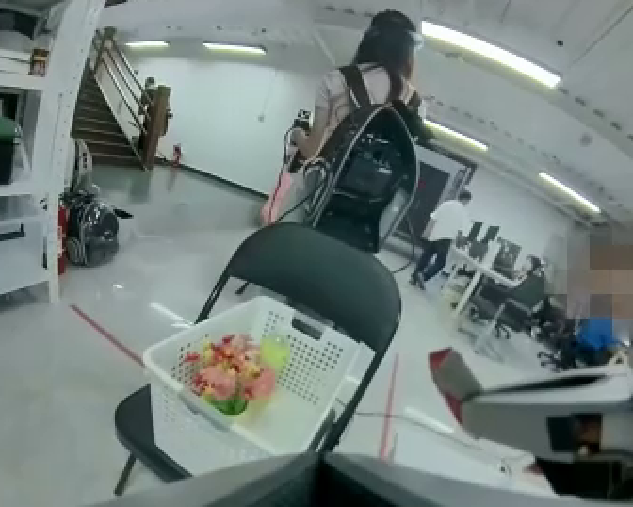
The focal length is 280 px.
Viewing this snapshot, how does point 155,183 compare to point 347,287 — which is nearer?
point 347,287

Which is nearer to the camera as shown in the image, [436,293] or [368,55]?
[368,55]

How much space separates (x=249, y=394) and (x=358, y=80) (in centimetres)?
96.8

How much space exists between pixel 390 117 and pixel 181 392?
83.9 centimetres

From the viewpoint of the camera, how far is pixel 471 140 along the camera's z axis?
4.237 metres

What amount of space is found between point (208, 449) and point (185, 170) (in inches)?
218.14

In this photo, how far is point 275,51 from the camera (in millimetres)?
4326

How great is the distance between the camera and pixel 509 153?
4.645m

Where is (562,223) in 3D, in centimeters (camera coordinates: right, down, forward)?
(493.0, -83.5, 480.9)

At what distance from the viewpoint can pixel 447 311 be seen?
3.424 m

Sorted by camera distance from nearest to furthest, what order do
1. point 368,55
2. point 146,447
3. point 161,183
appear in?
1. point 146,447
2. point 368,55
3. point 161,183

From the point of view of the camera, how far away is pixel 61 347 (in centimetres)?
90.5

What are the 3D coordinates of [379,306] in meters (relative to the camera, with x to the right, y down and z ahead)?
(0.139, 0.114, 0.609)

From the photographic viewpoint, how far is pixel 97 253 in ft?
5.064

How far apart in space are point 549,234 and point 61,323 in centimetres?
711.4

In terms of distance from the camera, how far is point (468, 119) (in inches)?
172.00

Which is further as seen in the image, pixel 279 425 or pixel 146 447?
pixel 279 425

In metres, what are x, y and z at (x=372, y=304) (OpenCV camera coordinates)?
(0.123, 0.110, 0.614)

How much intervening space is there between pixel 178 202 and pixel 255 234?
9.755 ft

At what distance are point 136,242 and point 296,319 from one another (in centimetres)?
206.2

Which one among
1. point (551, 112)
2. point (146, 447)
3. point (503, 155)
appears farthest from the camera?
point (503, 155)

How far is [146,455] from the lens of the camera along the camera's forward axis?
1.210ft

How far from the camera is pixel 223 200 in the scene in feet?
13.229
